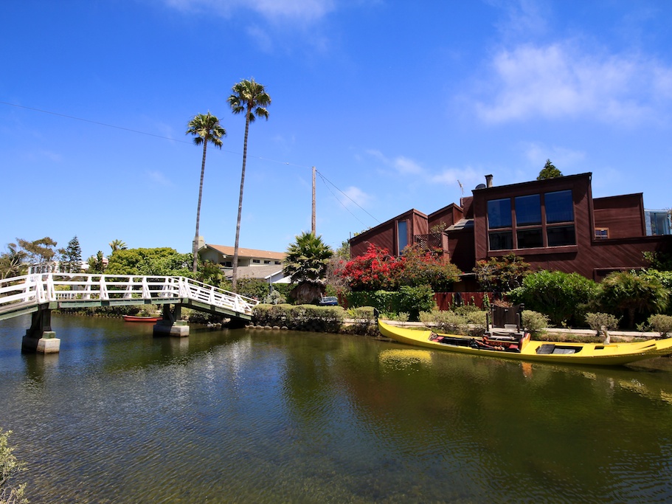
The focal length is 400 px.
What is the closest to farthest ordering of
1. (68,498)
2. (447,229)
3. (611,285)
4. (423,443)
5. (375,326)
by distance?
(68,498) < (423,443) < (611,285) < (375,326) < (447,229)

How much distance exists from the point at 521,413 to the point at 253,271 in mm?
47522

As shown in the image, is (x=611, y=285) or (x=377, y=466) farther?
(x=611, y=285)

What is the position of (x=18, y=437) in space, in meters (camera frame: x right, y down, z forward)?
(-6.99, 4.09, 9.04)

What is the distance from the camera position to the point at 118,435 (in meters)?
9.20

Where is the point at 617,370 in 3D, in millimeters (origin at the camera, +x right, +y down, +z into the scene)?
(10562, 4426, 14635)

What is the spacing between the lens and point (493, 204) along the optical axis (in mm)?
26958

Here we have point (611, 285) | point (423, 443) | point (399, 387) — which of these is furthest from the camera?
point (611, 285)

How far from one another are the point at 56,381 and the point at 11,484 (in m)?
8.03

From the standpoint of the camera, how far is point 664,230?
3271 centimetres

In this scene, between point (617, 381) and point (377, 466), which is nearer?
point (377, 466)

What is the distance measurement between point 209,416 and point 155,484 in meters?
3.45

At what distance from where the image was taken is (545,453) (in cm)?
792

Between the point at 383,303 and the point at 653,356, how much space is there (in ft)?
50.8

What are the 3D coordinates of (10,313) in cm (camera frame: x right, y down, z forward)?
(-1348, 255, 1701)

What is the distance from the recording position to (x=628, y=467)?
731 centimetres

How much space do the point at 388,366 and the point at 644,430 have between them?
28.4ft

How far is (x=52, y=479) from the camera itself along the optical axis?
7174 millimetres

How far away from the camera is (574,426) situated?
368 inches

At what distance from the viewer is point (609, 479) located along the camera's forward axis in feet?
22.7

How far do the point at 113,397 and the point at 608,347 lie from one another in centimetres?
1698

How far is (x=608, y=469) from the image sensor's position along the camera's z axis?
7245mm

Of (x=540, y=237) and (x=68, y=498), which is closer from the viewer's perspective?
(x=68, y=498)
